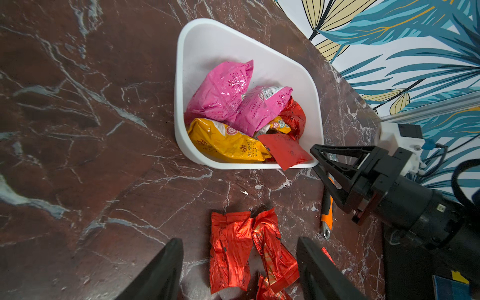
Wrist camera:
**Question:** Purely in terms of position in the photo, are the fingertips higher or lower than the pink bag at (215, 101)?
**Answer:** In the photo, the fingertips appear lower than the pink bag at (215, 101).

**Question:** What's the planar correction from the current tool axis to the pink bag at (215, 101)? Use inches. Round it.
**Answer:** It's 1 in left and 2 in up in the gripper's frame.

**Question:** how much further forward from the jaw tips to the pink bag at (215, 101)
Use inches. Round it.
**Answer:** Approximately 5 in.

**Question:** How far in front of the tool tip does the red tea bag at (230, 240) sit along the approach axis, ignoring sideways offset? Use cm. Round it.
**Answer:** 8 cm more.

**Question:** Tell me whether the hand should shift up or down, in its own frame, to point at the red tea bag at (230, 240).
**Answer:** It's down in the gripper's frame.

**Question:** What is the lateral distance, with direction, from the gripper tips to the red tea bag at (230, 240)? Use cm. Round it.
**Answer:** Looks like 1 cm left.

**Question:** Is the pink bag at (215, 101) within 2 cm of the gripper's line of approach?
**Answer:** No

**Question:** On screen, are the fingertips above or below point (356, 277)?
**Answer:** The fingertips appear above point (356, 277) in the picture.

